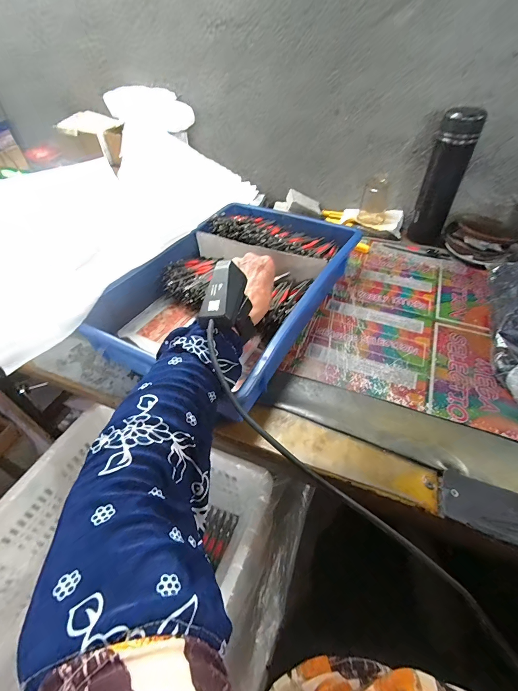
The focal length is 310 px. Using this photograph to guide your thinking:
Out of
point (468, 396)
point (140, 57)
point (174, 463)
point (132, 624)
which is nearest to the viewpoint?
point (132, 624)

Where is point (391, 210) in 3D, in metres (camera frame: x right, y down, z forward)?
(0.304, -0.308, 0.715)

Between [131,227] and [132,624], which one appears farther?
[131,227]

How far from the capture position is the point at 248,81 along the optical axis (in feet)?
2.15

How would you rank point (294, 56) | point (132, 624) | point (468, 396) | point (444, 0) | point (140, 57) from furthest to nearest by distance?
point (140, 57) > point (294, 56) > point (444, 0) > point (468, 396) > point (132, 624)

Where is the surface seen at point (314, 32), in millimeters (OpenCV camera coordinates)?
(100, -561, 559)

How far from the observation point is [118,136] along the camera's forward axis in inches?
28.62

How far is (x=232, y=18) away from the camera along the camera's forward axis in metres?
0.59

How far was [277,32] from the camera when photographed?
58.1cm

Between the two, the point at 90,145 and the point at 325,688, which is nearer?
the point at 325,688

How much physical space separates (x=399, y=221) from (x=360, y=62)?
303 mm

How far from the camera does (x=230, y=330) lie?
12.43 inches

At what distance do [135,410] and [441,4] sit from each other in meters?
0.71

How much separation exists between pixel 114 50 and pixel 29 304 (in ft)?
2.09

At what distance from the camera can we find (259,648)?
1.554 ft

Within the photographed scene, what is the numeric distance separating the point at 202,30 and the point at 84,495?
83.2 cm

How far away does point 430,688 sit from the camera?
0.30 m

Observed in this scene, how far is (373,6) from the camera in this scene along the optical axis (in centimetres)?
50.5

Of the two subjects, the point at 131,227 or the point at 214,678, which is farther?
the point at 131,227

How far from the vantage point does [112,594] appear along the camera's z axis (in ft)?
0.47

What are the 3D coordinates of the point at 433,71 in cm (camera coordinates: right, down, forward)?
(29.5, -46.2, 52.8)

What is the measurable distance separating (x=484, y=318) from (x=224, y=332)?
445 mm

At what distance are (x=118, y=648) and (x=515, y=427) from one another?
0.44 metres
